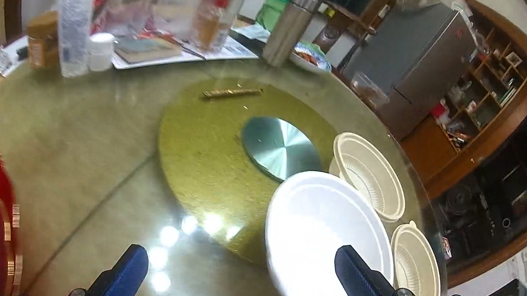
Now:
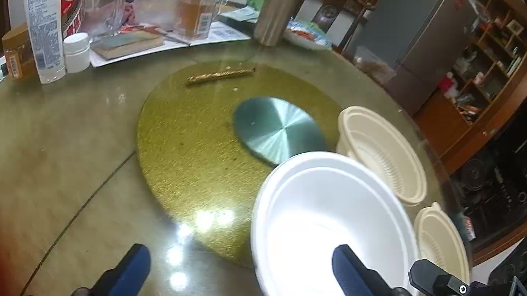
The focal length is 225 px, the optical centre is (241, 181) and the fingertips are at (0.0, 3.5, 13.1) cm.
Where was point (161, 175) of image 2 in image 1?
[181, 178]
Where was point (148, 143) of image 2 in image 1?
[169, 148]
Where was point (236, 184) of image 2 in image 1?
[243, 192]
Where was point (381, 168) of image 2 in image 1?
[366, 188]
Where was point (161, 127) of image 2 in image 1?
[180, 134]
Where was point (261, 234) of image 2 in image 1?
[272, 235]
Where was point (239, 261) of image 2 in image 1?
[244, 257]
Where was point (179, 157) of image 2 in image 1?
[196, 164]
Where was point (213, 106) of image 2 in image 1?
[225, 121]
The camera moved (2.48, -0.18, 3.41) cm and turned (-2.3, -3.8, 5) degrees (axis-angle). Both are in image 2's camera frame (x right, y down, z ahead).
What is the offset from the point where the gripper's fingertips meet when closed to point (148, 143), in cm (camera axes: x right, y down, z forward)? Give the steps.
In image 1: (169, 148)
Lens distortion: too large to triangulate
Estimated depth: about 20.6 cm
Right of the camera: about -9.1 cm
Down from the camera: about -3.8 cm
From the fingertips = (right, down, depth) - fingertips = (-9.1, -3.8, 20.6) - (0.0, 3.5, 13.1) = (-9.1, -7.3, 7.5) cm
Between the fingers? no
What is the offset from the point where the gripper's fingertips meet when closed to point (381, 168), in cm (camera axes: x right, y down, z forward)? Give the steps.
In image 1: (366, 188)
Lens distortion: too large to triangulate
Estimated depth: about 28.2 cm
Right of the camera: about 20.4 cm
Down from the camera: about -1.9 cm
From the fingertips = (right, down, depth) - fingertips = (20.4, -1.9, 28.2) - (0.0, 3.5, 13.1) = (20.4, -5.4, 15.1) cm
Between the fingers? no
